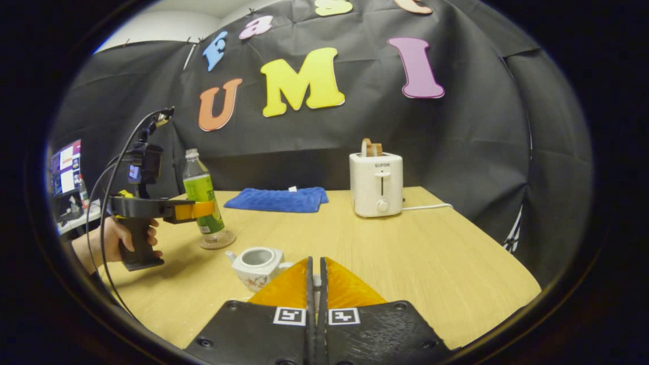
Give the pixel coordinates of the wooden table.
<437, 254>
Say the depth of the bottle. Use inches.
11.4 inches.
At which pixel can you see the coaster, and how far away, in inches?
<222, 243>, 13.0 inches
